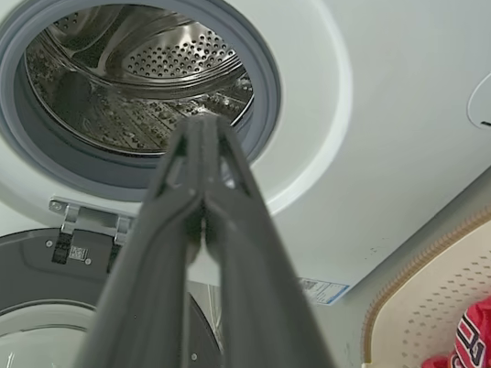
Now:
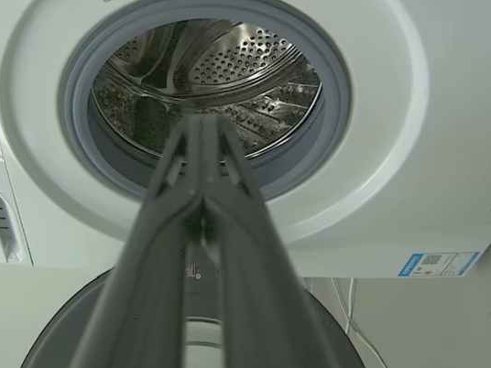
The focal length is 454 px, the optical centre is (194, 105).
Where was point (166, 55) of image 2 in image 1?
[105, 36]
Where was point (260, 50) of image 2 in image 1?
[197, 55]
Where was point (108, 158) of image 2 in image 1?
[24, 124]
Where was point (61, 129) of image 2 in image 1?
out of view
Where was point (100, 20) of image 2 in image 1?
out of view
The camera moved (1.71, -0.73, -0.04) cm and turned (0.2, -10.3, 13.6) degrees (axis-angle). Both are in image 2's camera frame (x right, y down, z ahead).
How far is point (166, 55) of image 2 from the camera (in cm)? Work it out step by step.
Same point in image 1: (105, 36)
Lens distortion: small
Corrected for the turn = (105, 36) rotated by (-0.2, 10.3, -13.6) degrees = (174, 52)
Disparity in x = 174 - 166 = 8 px, too small to triangulate
Depth by eye ≈ 93.5 cm
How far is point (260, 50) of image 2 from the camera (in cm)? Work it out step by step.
Same point in image 1: (197, 55)
Lens distortion: small
Corrected for the turn = (197, 55) rotated by (-0.2, 10.3, -13.6) degrees = (267, 47)
Disparity in x = 267 - 260 = 7 px, too small to triangulate
Depth by eye ≈ 87.5 cm
